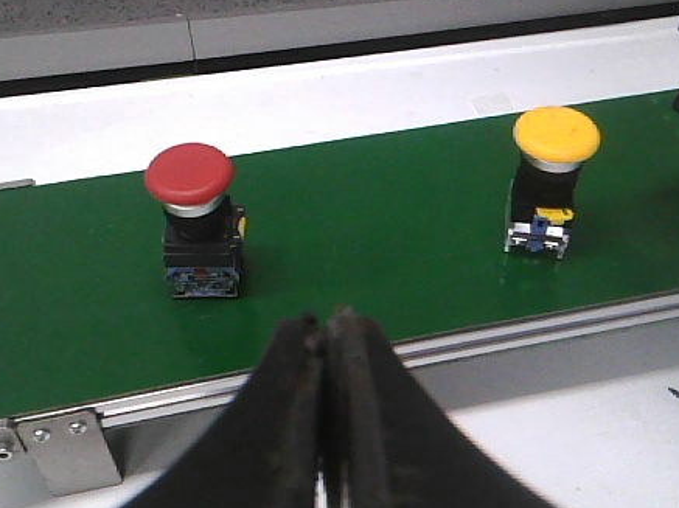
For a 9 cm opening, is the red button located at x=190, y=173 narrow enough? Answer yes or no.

Yes.

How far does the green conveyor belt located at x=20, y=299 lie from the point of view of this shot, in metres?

0.375 m.

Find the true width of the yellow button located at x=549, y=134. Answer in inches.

1.4 in.

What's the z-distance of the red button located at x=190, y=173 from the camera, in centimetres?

32.6 cm.

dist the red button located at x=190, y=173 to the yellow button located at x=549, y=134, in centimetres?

16.2 cm.

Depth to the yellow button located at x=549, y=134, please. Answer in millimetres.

348 mm.

